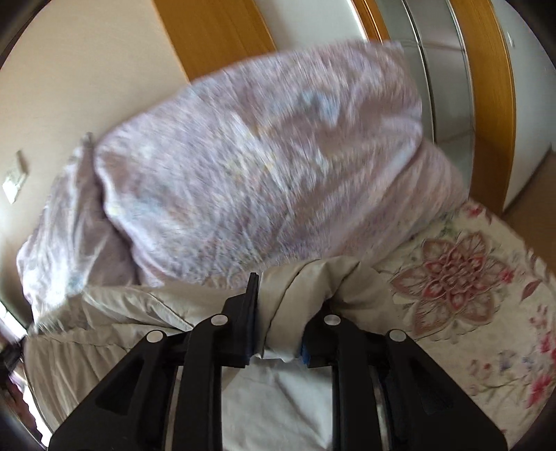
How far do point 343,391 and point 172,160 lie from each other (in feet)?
0.894

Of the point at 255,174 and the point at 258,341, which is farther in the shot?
the point at 255,174

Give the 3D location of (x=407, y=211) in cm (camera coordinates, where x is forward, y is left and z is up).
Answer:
(24.6, -17.1, 2.0)

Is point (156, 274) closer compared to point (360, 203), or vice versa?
point (360, 203)

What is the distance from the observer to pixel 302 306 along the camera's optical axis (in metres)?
0.081

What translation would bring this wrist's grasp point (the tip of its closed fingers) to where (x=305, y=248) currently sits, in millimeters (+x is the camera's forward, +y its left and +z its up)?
(128, -32, 10)

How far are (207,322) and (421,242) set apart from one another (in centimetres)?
30.8

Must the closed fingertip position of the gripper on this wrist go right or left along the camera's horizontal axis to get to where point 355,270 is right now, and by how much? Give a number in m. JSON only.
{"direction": "right", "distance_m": 0.037}

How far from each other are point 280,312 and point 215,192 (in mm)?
180

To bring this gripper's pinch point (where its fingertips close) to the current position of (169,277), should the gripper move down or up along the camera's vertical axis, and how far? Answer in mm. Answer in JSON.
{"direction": "down", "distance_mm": 37}

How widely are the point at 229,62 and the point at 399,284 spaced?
1.391 feet

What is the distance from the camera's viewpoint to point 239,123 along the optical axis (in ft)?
0.723

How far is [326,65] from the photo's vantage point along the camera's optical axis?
0.748ft

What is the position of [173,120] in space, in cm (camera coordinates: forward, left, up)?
(23.3, 13.7, 13.8)

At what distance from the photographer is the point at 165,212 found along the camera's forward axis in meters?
0.236

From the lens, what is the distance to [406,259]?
10.12 inches

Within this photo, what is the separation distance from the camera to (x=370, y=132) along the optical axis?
248 mm

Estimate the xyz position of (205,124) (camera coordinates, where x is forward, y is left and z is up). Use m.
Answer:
(0.226, 0.086, 0.122)

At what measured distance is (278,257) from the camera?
26.1 cm

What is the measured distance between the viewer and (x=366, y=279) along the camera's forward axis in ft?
0.326

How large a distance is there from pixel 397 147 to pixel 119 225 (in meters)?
0.425

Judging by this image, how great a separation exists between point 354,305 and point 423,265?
0.213 metres

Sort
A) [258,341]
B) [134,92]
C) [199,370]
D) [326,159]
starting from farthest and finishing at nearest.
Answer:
[134,92]
[326,159]
[258,341]
[199,370]

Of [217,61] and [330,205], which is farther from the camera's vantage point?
[217,61]

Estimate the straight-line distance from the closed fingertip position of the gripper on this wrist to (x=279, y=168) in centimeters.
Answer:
13.4

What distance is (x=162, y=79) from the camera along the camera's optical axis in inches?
10.84

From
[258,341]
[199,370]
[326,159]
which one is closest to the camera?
[199,370]
